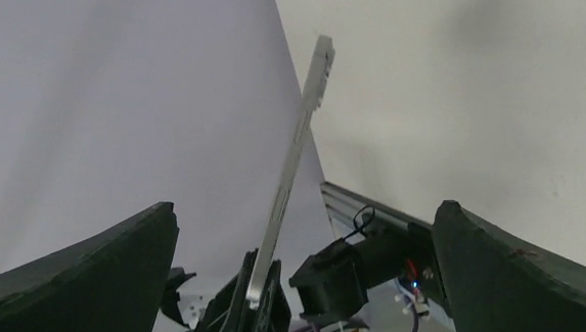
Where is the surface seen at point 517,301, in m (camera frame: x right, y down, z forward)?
(0.046, 0.028, 0.088)

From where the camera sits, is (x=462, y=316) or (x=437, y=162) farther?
(x=437, y=162)

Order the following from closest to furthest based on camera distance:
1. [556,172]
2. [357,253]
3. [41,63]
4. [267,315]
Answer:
[267,315] → [556,172] → [357,253] → [41,63]

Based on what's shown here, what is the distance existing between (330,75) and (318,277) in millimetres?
293

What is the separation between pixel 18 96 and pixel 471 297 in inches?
32.59

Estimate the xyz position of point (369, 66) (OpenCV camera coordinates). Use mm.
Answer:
(92, -118, 518)

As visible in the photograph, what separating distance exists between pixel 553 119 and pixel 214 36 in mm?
642

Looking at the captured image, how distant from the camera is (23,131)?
0.76m

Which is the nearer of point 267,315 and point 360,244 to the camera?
point 267,315

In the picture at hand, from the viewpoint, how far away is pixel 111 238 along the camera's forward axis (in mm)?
105

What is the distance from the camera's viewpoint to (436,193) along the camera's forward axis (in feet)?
1.52

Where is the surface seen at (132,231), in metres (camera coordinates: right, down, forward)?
(-0.040, 0.016, 0.111)

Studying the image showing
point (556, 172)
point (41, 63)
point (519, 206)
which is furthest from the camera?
point (41, 63)

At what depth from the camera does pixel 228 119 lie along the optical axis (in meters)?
0.83

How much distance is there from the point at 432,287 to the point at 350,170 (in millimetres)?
232

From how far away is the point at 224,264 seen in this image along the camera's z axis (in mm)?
870

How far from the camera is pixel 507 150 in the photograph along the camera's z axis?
33.7 cm

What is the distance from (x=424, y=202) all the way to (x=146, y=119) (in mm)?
527

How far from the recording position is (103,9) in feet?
2.49

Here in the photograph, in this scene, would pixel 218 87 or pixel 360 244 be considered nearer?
pixel 360 244

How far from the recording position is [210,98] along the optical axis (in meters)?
0.82

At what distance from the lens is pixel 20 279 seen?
84mm
